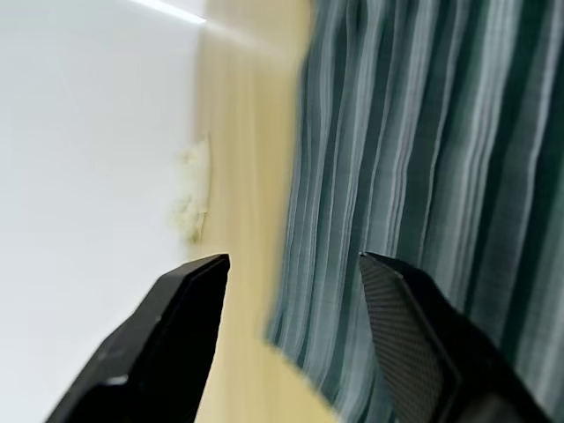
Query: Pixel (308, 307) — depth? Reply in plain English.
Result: The camera is 195 mm from pixel (308, 307).
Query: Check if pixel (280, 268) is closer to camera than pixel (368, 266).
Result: No.
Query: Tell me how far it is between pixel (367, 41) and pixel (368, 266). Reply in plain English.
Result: Roughly 137 mm in a straight line.
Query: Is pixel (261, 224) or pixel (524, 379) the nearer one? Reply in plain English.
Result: Pixel (524, 379) is the nearer one.
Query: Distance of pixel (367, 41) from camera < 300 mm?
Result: Yes.
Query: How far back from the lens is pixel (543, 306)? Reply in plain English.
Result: 94 mm from the camera.
